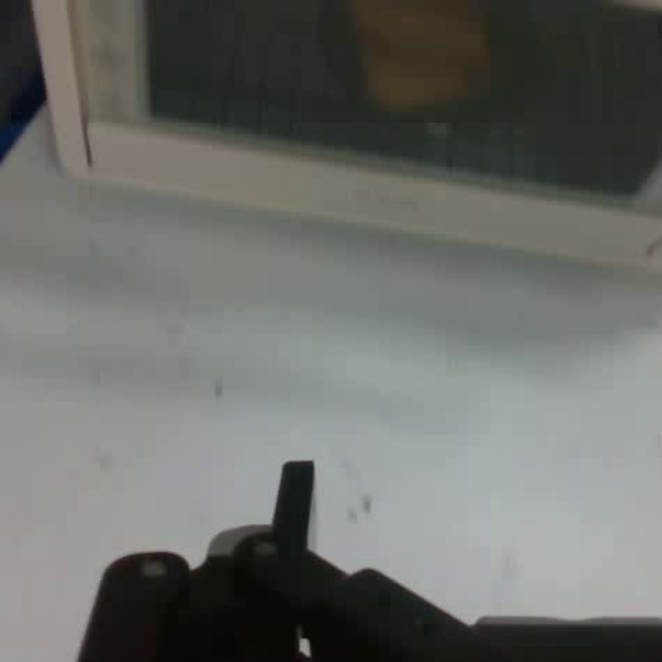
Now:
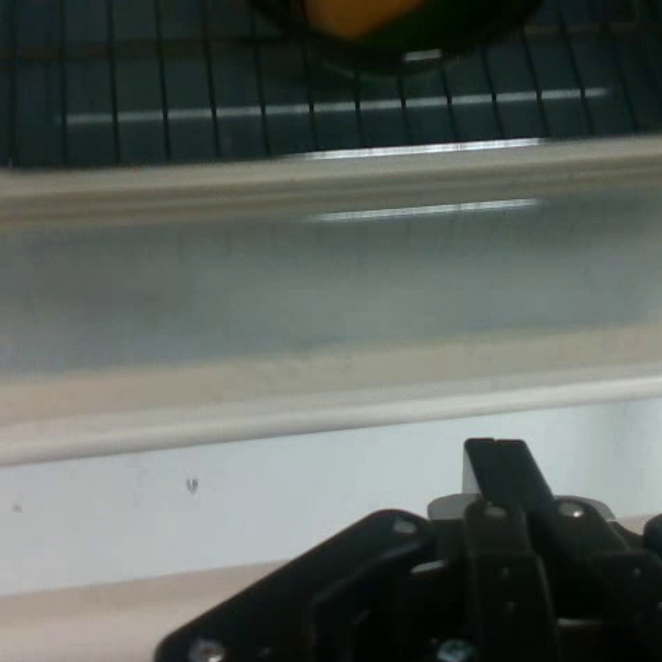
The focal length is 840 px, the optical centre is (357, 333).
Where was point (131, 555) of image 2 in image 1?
[164, 420]
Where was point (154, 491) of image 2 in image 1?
[188, 383]
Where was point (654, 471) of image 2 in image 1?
[541, 449]
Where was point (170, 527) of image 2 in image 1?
[195, 409]
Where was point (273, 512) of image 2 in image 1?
[268, 415]
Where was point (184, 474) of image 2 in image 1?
[211, 377]
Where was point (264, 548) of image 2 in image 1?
[256, 437]
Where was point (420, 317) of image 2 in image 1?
[398, 310]
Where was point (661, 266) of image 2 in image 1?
[577, 314]
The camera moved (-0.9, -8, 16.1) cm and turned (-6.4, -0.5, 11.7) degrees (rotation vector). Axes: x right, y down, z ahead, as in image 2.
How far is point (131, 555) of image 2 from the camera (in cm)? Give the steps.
In image 1: (164, 420)
Lens distortion: small
Corrected for the turn = (164, 420) rotated by (6.4, 0.5, -11.7) degrees = (185, 363)
Shift in y = 363 - 555 = -192 px
Pixels from centre = 363 - 333 = 30 px
Depth = (focal length * move down - pixels from centre * move ahead) / shift = (840 * (-8) - 30 * 16.1) / (-192) = (-6720 - 483) / (-192) = -7203 / (-192) = 37.5 cm
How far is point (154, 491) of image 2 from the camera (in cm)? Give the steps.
In image 1: (188, 383)
Lens distortion: small
Corrected for the turn = (188, 383) rotated by (6.4, 0.5, -11.7) degrees = (200, 322)
Shift in y = 322 - 491 = -169 px
Pixels from centre = 322 - 333 = -11 px
Depth = (focal length * move down - pixels from centre * move ahead) / shift = (840 * (-8) - (-11) * 16.1) / (-169) = (-6720 - (-177.1)) / (-169) = -6542.9 / (-169) = 38.7 cm
